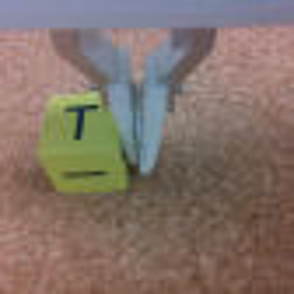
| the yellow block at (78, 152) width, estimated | 0.036 m |
